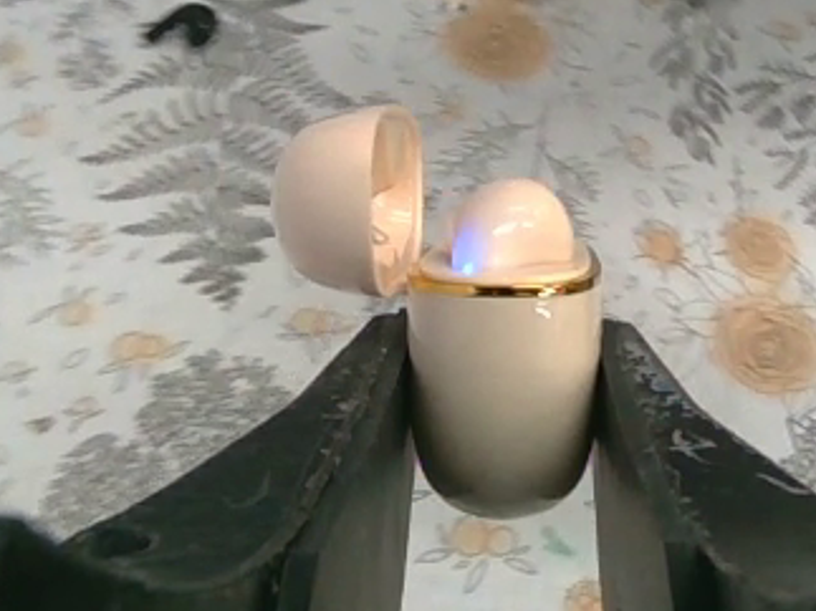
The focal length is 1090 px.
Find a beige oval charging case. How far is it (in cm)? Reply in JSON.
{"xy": [501, 329], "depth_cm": 11.6}
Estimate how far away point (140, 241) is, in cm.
39.4
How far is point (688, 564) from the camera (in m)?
0.070
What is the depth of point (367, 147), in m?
0.121
